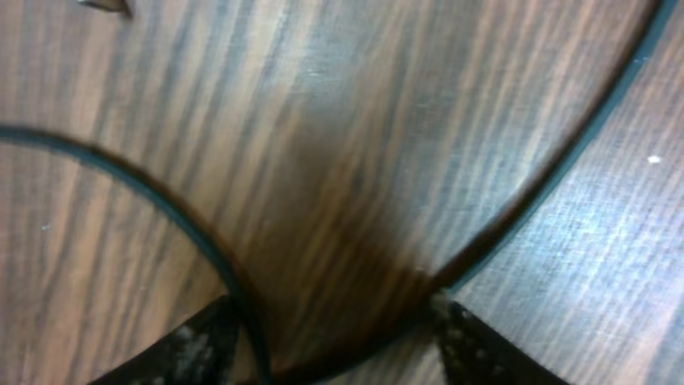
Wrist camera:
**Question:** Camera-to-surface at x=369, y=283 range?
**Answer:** About 9.6 centimeters.

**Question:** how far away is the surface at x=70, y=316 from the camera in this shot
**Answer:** About 10.1 centimeters.

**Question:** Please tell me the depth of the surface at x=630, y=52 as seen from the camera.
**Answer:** About 8.0 centimeters.

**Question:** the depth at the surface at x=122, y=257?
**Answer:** About 9.6 centimeters.

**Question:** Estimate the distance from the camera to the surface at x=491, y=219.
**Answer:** About 9.0 centimeters.

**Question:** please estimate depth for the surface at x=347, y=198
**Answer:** About 9.1 centimeters.

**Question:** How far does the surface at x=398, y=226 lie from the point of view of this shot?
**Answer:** About 9.2 centimeters.

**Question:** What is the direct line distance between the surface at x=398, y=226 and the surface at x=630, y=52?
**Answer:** About 6.8 centimeters.

